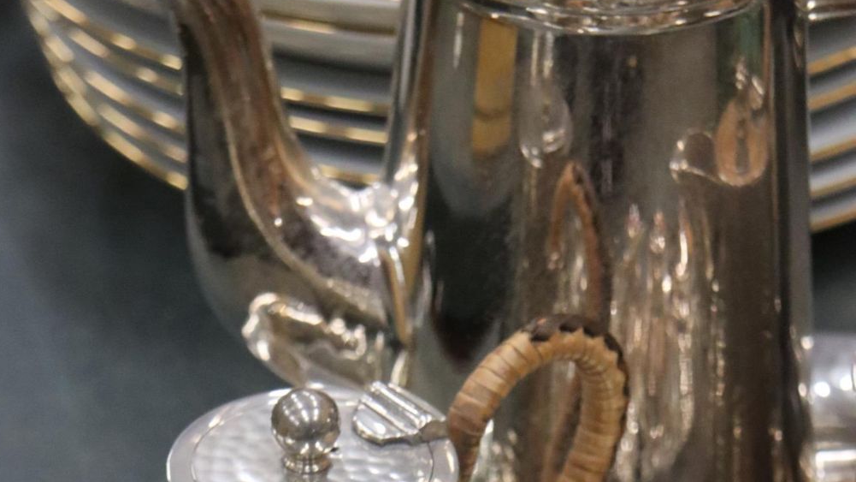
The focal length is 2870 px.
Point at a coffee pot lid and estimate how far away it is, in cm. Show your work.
Pixel: (315, 467)
Edges: (167, 473), (456, 461)
Size in the image = √((456 − 167)² + (473 − 461)²) = 289 px
True size ≈ 6.0 cm
Depth = focal length × true size / size in the image = 2870 × 6.0 / 289 = 59.6 cm
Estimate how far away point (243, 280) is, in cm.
71.1
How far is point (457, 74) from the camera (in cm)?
63.9
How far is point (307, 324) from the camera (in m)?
0.708
